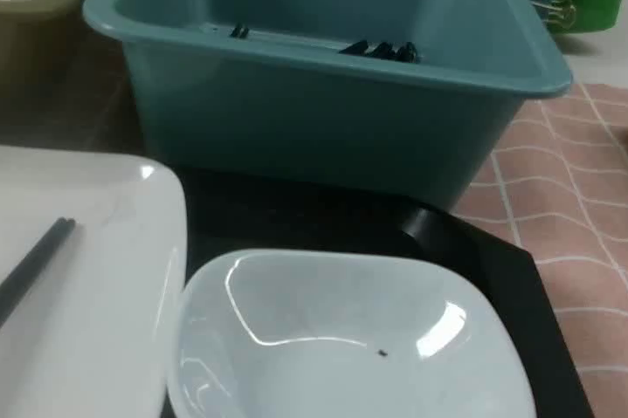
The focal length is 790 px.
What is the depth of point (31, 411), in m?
0.286
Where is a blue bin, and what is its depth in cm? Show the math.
Position in the image: (315, 112)
Opposite edges: (134, 91), (565, 91)
Apparent size = 565 - 134 = 431 px
Actual size ≈ 19.4 cm
Depth = focal length * actual size / apparent size = 790 * 19.4 / 431 = 35.6 cm
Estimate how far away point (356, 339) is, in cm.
32.7
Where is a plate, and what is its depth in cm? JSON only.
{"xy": [69, 392], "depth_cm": 29.4}
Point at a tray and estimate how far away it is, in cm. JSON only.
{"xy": [546, 321], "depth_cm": 31.8}
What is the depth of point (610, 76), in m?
0.596
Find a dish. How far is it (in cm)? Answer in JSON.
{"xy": [349, 364], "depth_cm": 31.8}
